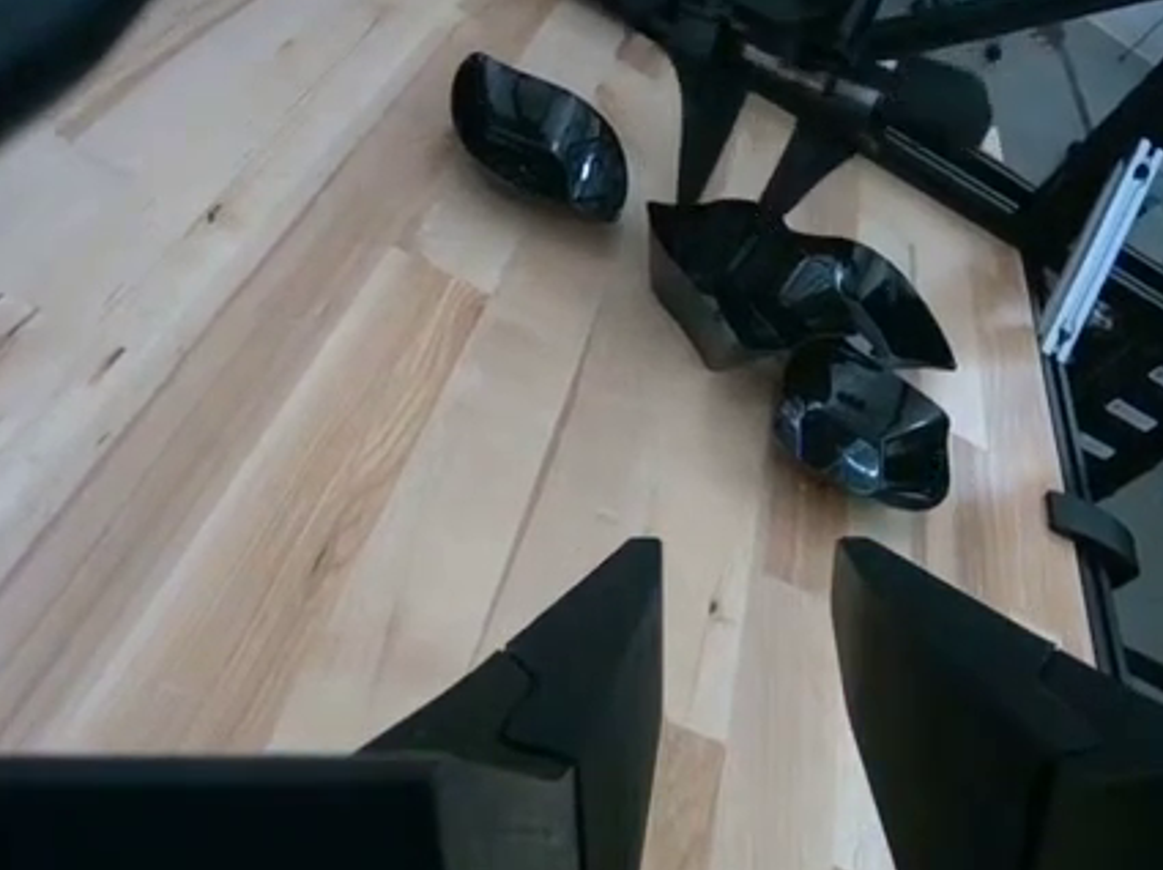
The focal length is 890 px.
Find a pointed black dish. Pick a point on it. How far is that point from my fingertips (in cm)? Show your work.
Where the fingertips would meet: at (755, 585), depth ≈ 11.0 cm
Pointed black dish: at (537, 135), depth ≈ 40.2 cm
Ahead = object depth - fingertip depth = 40.2 - 11.0 = 29.2 cm
Right of the fingertips ≈ -7.2 cm
Down from the fingertips ≈ -15.3 cm
Straight-line distance = √(ahead² + right² + down²) = √(29.2² + (-7.2)² + (-15.3)²) = 33.7 cm
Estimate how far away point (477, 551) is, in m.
0.294
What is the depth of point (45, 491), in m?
0.241
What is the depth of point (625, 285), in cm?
41.0
